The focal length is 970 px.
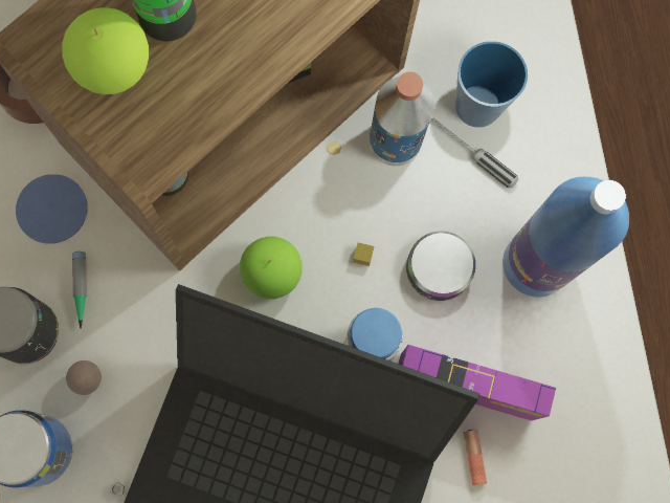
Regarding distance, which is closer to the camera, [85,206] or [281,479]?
[281,479]

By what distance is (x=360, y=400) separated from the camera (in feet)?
3.630

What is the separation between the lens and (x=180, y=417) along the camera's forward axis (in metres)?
1.189

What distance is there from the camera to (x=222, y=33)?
3.266 ft

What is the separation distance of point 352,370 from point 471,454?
23.3 cm

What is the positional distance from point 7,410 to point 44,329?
130 millimetres

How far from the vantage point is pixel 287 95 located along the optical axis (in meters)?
1.288

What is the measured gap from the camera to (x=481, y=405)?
120.4 cm

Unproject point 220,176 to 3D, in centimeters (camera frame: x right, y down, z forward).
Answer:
(-15.0, -9.8, 126.0)

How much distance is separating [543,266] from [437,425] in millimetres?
217

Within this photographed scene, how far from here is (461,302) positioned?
1.244m

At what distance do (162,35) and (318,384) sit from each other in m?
0.422

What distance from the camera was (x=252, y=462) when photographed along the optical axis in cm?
117.9

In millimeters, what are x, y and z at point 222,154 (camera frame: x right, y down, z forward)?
(-148, -127, 1267)

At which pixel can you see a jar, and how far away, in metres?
(14,325), 1.113 metres

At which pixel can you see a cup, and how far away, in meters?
(488, 82), 1.293 meters

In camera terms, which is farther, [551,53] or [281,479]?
[551,53]

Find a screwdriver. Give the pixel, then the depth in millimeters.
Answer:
[489,162], 1267 millimeters

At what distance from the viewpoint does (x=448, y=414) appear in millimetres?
1060

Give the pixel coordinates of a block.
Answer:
(363, 254)
